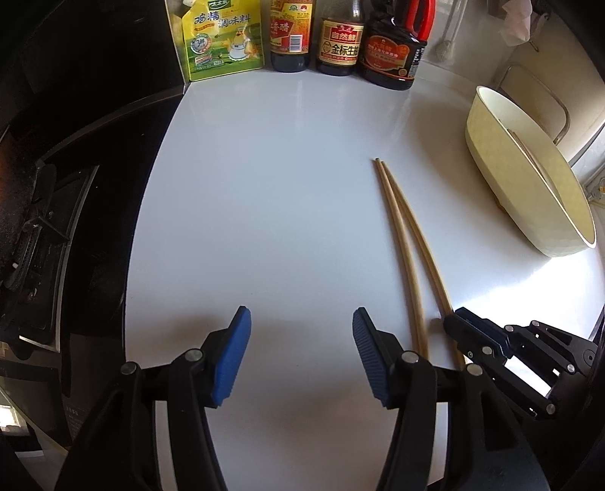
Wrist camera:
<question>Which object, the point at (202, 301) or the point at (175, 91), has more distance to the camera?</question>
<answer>point at (175, 91)</answer>
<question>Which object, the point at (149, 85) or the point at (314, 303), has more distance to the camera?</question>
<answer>point at (149, 85)</answer>
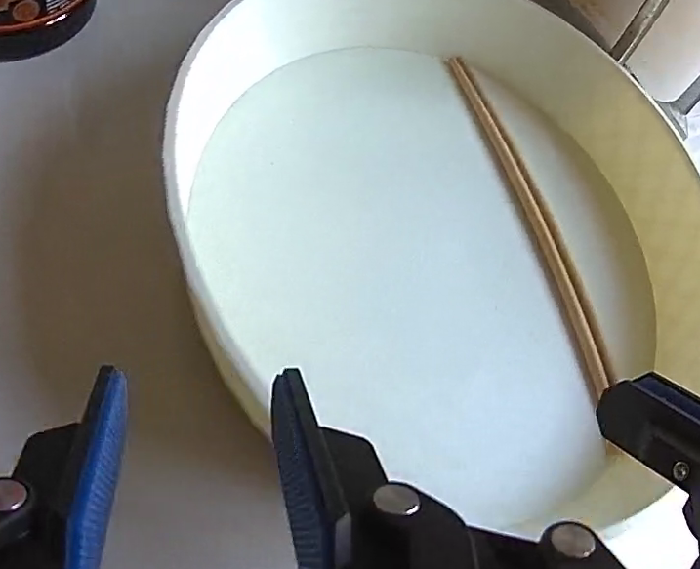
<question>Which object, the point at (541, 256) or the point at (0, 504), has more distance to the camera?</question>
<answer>point at (541, 256)</answer>
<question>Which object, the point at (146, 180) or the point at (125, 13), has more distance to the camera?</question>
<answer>point at (125, 13)</answer>
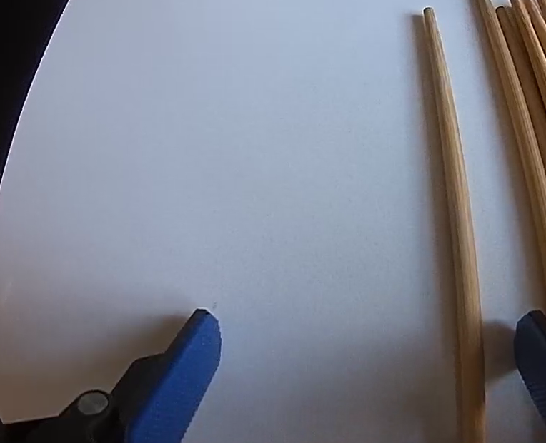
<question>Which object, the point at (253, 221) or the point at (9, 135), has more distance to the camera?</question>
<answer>point at (9, 135)</answer>
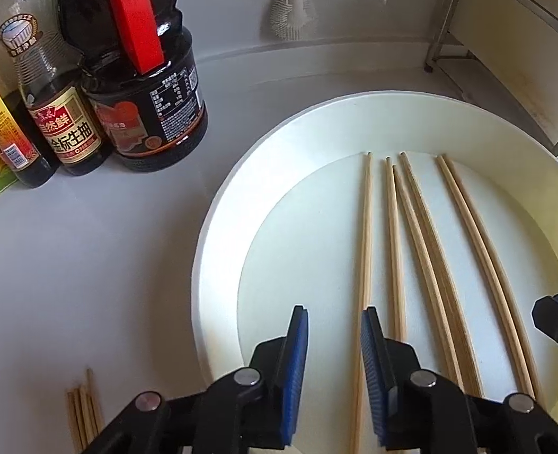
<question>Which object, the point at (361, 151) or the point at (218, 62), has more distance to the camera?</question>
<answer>point at (218, 62)</answer>
